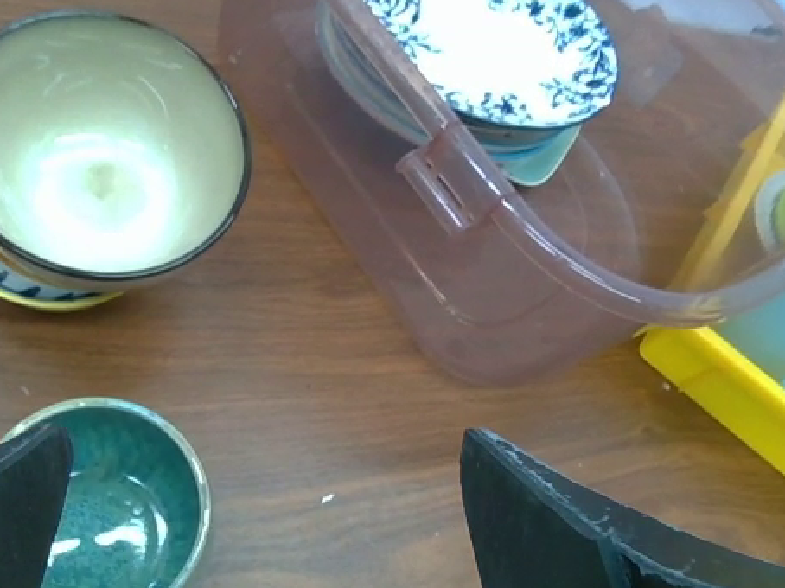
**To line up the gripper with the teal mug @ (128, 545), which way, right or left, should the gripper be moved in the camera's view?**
left

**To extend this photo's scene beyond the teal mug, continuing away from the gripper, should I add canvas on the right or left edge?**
left

